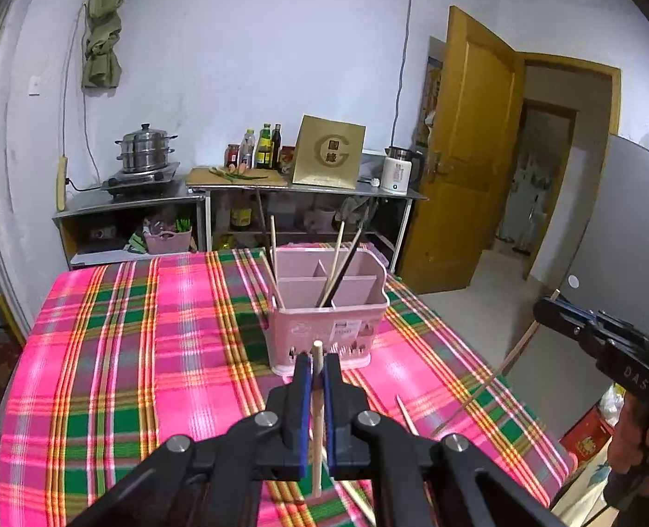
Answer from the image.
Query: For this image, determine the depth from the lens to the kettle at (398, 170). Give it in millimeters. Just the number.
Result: 1327
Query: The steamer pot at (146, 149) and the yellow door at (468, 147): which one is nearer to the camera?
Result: steamer pot
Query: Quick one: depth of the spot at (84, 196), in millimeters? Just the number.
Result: 966
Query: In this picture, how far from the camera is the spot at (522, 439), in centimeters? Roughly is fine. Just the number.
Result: 28
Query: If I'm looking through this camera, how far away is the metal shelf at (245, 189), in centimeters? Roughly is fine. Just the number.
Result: 112
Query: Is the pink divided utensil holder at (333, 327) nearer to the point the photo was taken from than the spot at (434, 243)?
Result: yes
